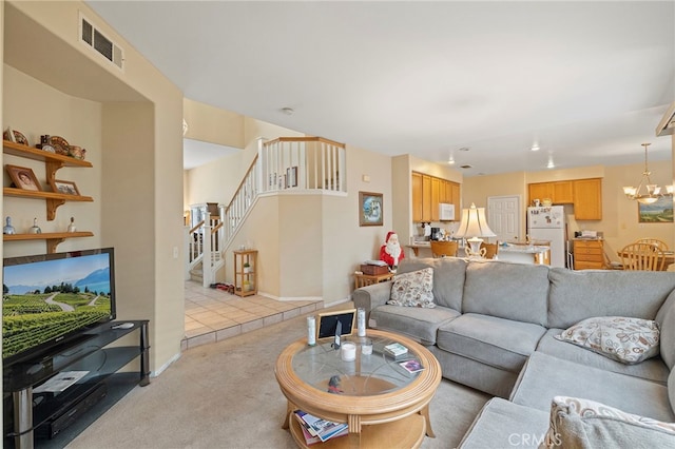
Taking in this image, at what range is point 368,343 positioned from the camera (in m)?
2.10

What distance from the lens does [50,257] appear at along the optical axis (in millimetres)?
1906

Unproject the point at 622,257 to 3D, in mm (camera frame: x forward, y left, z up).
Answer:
(4438, -4225, -492)

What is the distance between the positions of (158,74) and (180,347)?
8.29 feet

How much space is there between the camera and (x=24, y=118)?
6.64 ft

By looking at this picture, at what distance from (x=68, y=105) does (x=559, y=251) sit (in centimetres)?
852

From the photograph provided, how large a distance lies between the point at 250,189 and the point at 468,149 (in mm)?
3905

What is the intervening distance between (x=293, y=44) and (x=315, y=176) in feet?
8.58

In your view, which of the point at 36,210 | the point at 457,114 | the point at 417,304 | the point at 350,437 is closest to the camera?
the point at 350,437

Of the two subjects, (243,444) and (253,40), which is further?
(253,40)

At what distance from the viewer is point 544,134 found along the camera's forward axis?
435 cm

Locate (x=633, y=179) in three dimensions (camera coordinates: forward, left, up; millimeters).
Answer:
(6402, -6321, 958)

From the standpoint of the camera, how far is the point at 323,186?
4699 millimetres

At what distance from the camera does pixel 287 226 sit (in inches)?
180

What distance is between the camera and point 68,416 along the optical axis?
1782 mm

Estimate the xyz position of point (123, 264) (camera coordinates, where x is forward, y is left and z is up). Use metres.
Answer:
(2.57, 1.83, -0.34)

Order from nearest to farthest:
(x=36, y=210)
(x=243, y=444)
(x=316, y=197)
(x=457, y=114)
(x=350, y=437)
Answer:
(x=350, y=437)
(x=243, y=444)
(x=36, y=210)
(x=457, y=114)
(x=316, y=197)

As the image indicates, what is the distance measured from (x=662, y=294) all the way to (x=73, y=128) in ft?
14.9

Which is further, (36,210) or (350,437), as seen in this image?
(36,210)

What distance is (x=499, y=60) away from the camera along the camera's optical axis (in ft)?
7.81

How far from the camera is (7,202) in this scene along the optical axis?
1.93 m

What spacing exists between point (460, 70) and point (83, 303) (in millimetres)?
3420

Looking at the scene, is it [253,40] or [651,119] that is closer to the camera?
[253,40]
